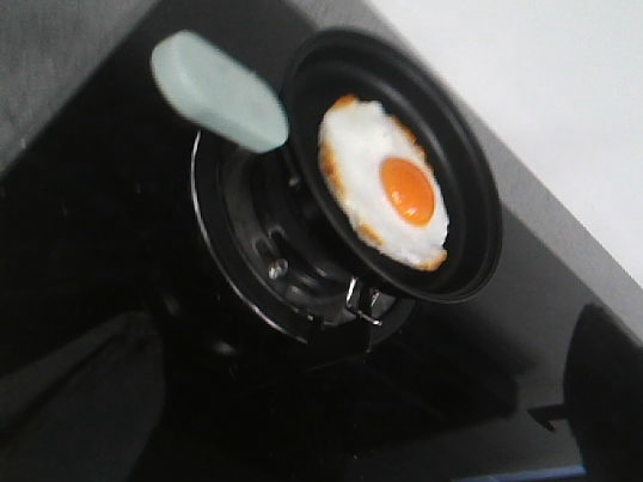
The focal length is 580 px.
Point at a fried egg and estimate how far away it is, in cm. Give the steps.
Location: (375, 169)
Edges: (335, 103), (436, 268)
Apparent span = sqrt((436 - 335)^2 + (268 - 103)^2) = 193 px
Physical span: about 10.8 cm
Distance from the camera = focal length * physical span / apparent span = 580 * 10.8 / 193 = 32.5 cm
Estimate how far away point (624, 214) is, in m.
0.70
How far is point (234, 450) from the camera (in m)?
0.28
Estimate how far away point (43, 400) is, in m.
0.07
